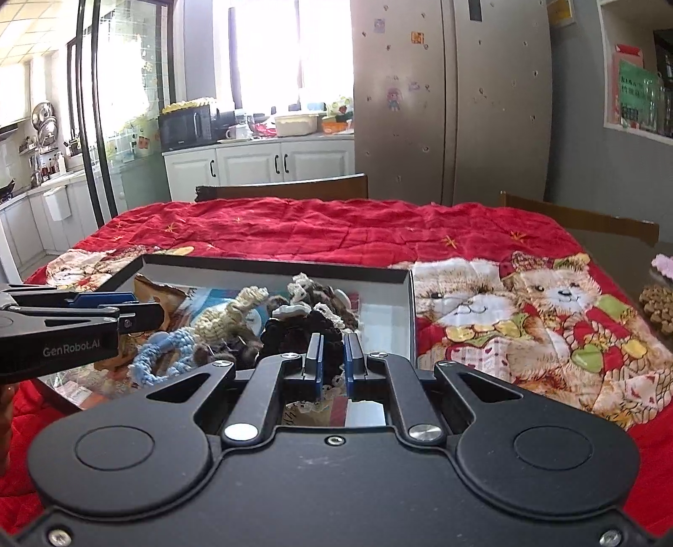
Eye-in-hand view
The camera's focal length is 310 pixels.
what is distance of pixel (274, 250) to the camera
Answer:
approx. 0.421 m
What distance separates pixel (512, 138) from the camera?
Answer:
approx. 1.135 m
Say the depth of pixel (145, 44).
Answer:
approx. 1.550 m
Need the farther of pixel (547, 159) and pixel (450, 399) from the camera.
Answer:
pixel (547, 159)
